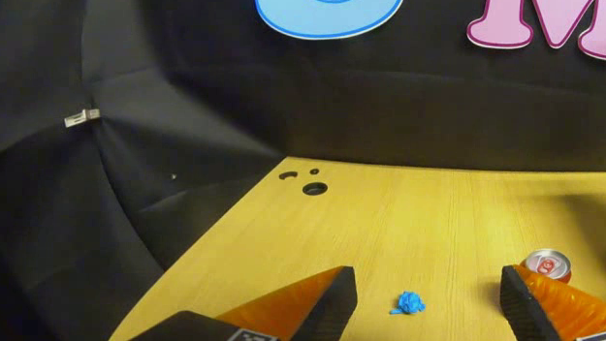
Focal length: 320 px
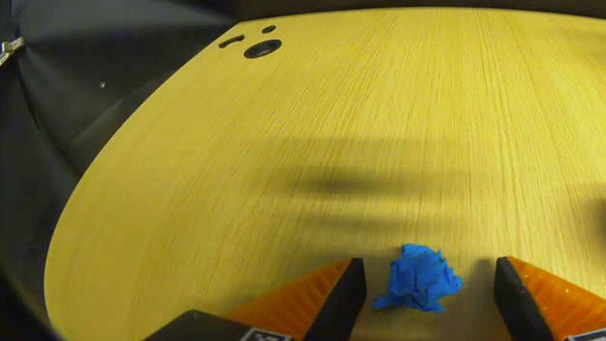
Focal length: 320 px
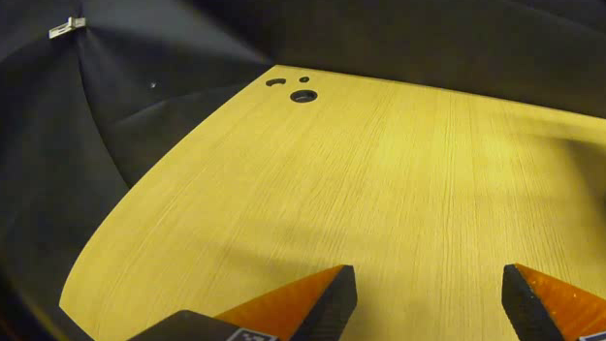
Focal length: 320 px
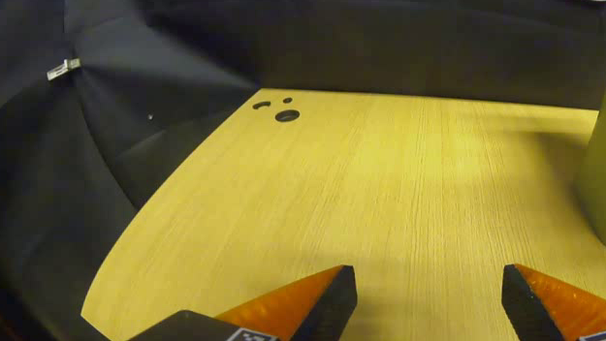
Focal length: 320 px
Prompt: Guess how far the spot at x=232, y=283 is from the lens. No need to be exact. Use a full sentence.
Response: From where the picture was taken, the spot at x=232, y=283 is about 33cm away.

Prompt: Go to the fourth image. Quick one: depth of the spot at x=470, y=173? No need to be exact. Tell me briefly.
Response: The spot at x=470, y=173 is at a depth of 42cm.

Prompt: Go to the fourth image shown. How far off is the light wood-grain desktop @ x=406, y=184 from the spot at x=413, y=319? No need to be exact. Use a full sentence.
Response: distance from the spot at x=413, y=319 to the light wood-grain desktop @ x=406, y=184 is roughly 23cm

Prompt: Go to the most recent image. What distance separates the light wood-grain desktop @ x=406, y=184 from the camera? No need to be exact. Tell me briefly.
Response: The camera depth at the light wood-grain desktop @ x=406, y=184 is 43cm.

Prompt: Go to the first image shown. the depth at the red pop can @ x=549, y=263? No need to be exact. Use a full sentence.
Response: The z-distance from the camera to the red pop can @ x=549, y=263 is 23cm.

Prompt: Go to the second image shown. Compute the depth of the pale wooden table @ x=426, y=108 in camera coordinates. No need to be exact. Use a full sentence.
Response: From the lens, the pale wooden table @ x=426, y=108 is about 21cm away.

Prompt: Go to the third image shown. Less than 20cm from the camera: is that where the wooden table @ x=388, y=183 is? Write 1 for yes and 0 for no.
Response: 0

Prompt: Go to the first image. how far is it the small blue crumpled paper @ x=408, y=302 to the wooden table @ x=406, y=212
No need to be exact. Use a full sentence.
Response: The distance from the small blue crumpled paper @ x=408, y=302 to the wooden table @ x=406, y=212 is 22cm.

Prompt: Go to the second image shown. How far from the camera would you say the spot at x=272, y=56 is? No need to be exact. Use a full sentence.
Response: In camera coordinates, the spot at x=272, y=56 has a depth of 34cm.

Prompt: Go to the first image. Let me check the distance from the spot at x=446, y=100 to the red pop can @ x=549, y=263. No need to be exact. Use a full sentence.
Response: The spot at x=446, y=100 and the red pop can @ x=549, y=263 are 37cm apart.

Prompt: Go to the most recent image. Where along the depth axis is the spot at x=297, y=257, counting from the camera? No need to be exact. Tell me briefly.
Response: The camera is separated from the spot at x=297, y=257 by 35cm.

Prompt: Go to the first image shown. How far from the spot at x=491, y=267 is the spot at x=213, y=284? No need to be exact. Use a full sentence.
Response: distance from the spot at x=213, y=284 to the spot at x=491, y=267 is roughly 39cm

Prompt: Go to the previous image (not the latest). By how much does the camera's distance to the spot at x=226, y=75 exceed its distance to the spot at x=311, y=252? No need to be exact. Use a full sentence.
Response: With the spot at x=311, y=252 set to zero depth, the spot at x=226, y=75 sits at 35cm.

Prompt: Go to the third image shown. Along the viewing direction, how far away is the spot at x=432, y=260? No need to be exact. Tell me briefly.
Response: The spot at x=432, y=260 appears at a camera distance of 29cm.

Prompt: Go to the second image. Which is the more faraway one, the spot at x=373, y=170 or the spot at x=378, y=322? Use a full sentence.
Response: Of the spot at x=373, y=170 and the spot at x=378, y=322, the more remote from the camera is the spot at x=373, y=170.

